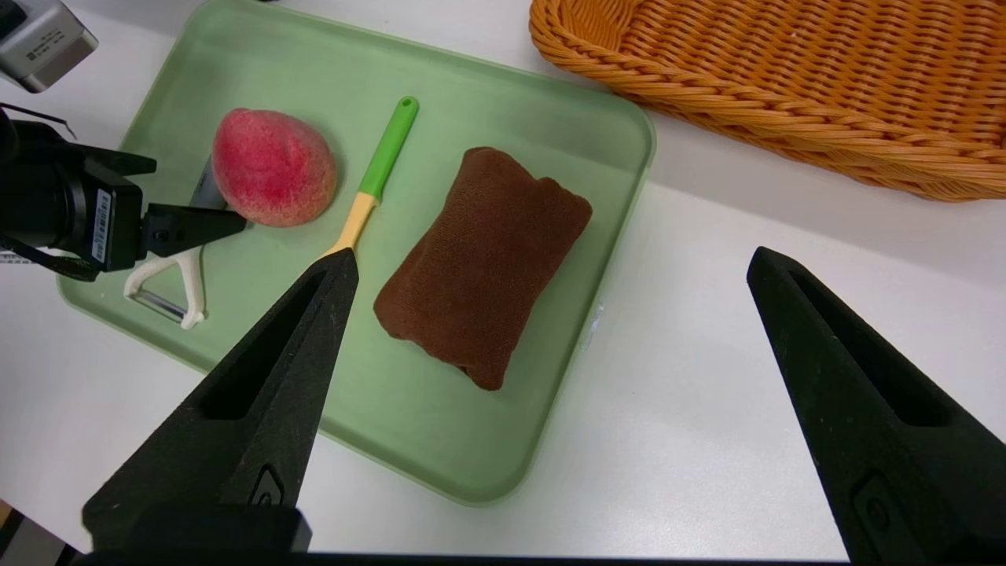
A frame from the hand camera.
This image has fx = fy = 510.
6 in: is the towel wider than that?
No.
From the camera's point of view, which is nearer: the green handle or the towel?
Going with the towel.
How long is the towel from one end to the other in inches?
4.3 in or so.
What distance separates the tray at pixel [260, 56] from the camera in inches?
That's 15.8 in.
